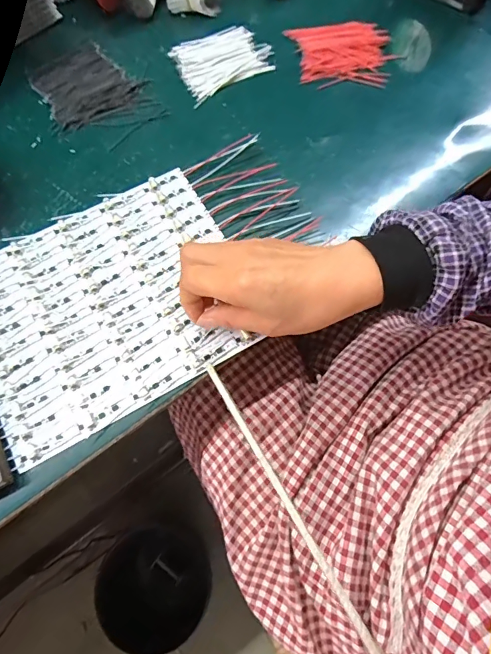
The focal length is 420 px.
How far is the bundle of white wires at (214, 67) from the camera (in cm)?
46.3
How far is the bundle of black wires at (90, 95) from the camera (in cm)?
45.2
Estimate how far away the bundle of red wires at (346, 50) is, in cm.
45.8
